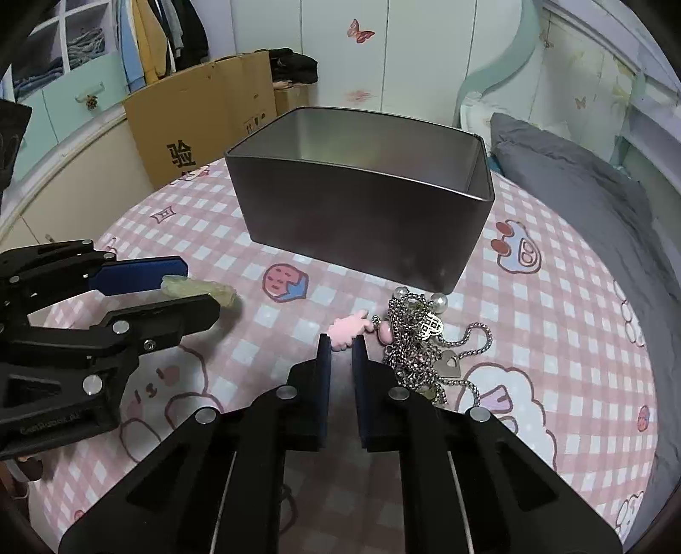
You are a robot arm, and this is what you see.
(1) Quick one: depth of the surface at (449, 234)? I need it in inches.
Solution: around 4.4 inches
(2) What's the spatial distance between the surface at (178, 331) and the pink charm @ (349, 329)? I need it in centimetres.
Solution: around 8.0 centimetres
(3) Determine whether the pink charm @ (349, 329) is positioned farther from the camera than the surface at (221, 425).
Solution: yep
